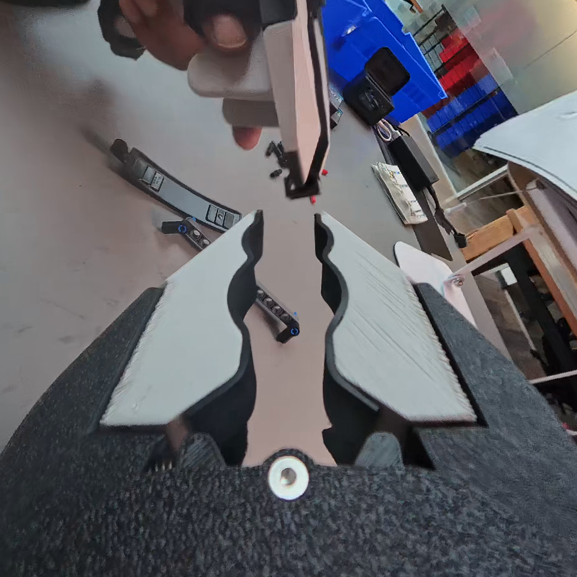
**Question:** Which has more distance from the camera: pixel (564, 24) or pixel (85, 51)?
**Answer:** pixel (564, 24)

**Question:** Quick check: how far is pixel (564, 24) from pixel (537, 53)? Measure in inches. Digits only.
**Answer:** 13.1

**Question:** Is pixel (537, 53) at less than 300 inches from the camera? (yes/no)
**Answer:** yes

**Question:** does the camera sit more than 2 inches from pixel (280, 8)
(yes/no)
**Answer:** yes

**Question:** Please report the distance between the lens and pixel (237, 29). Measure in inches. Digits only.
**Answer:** 5.5

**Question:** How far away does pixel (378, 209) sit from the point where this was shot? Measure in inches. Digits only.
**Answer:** 17.8

